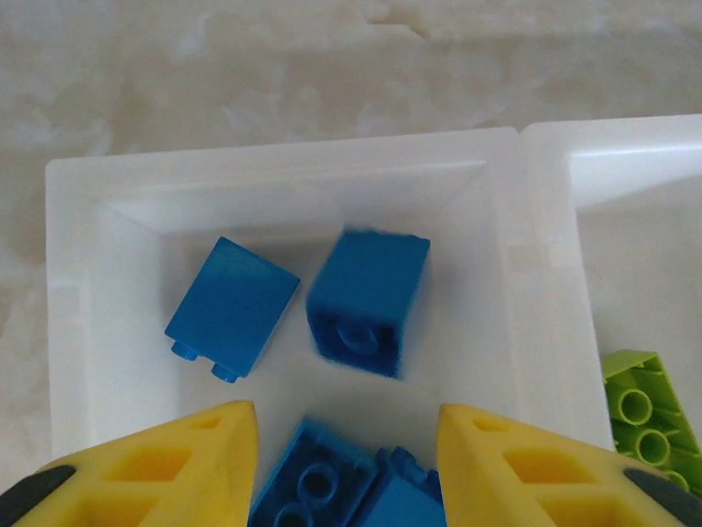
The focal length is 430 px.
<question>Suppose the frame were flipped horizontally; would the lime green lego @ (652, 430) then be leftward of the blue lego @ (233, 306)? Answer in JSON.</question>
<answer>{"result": "yes"}</answer>
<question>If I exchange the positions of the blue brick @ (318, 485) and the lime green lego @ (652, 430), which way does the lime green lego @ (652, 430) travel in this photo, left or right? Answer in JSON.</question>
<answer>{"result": "left"}</answer>
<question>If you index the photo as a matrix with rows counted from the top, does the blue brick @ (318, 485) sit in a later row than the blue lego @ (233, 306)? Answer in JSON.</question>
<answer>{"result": "yes"}</answer>
